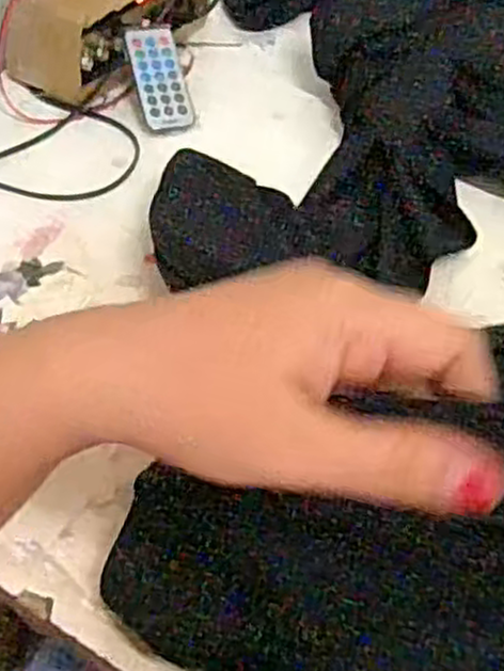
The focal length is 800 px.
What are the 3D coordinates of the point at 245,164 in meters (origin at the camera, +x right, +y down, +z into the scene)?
(-0.004, -0.122, 0.561)

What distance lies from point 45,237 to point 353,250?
0.196m

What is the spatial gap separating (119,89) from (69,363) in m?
0.424

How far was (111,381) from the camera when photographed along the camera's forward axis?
228 millimetres

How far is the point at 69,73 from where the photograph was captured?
0.561 m

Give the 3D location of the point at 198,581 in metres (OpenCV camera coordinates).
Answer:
(-0.024, 0.107, 0.372)

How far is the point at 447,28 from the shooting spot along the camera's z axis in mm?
634

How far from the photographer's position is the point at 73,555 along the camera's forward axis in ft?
1.281

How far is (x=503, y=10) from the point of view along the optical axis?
0.646 meters

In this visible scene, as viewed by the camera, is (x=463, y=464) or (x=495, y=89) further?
(x=495, y=89)

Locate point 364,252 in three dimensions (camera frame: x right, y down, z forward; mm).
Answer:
(69, -53, 499)

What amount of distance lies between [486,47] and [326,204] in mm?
214

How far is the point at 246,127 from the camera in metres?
0.594

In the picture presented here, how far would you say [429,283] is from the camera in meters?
0.520

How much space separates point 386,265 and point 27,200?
23.6 centimetres

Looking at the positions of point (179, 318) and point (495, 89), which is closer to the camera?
point (179, 318)

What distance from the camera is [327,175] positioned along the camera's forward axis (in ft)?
1.845

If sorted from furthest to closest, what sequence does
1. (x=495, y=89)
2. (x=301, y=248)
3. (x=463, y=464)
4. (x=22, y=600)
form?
(x=495, y=89), (x=301, y=248), (x=22, y=600), (x=463, y=464)

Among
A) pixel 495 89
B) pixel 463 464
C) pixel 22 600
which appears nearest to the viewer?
pixel 463 464

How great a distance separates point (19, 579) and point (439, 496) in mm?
226

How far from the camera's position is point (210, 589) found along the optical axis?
373 millimetres

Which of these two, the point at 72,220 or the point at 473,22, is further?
the point at 473,22

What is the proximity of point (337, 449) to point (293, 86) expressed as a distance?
46.1 centimetres
